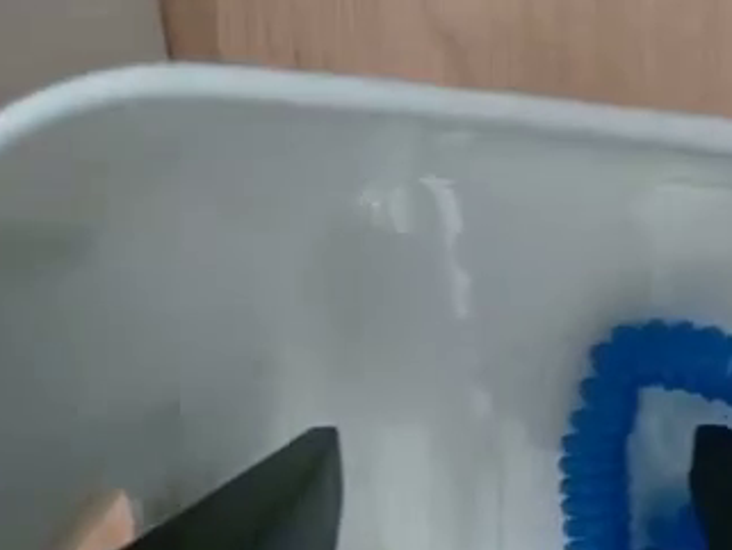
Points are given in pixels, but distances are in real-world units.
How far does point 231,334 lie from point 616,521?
0.06m

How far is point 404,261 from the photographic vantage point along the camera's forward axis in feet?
0.37

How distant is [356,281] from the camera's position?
114mm

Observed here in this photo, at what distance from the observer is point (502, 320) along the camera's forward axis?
4.26 inches

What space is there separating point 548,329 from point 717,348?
0.93 inches

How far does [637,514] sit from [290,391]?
0.06 m

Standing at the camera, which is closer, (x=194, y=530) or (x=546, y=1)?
(x=194, y=530)

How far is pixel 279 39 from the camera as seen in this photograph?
112mm

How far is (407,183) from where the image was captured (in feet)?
0.36

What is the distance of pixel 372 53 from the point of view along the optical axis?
0.11m

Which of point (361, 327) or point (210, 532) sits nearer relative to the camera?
point (210, 532)

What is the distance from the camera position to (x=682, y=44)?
3.94 inches

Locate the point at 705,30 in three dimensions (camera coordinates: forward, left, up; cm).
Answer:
(9.9, -4.7, 3.4)

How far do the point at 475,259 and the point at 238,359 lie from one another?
0.04 metres

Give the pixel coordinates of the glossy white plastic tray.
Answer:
[163, 247]

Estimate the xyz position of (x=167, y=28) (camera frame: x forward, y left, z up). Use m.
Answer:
(0.115, 0.029, 0.036)

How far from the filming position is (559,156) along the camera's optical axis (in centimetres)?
10.3
